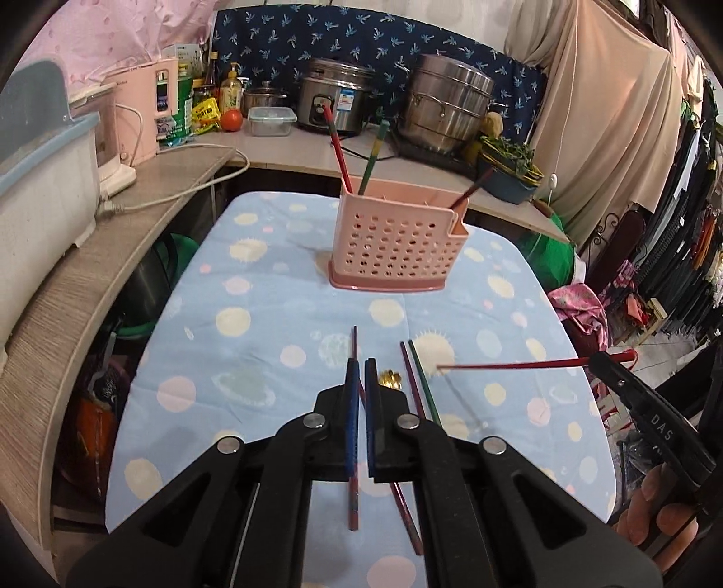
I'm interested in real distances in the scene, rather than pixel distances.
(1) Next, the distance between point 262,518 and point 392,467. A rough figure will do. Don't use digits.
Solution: Thirty-seven millimetres
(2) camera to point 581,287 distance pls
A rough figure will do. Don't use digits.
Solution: Nine hundred seventeen millimetres
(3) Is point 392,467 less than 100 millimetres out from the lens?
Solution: Yep
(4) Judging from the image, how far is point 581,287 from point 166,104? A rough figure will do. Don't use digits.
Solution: One thousand five hundred forty-three millimetres
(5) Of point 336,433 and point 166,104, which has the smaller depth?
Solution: Point 336,433
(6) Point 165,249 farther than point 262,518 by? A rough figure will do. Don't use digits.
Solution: Five hundred twenty-six millimetres
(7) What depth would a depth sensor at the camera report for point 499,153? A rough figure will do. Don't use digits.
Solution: Six hundred eighty-three millimetres
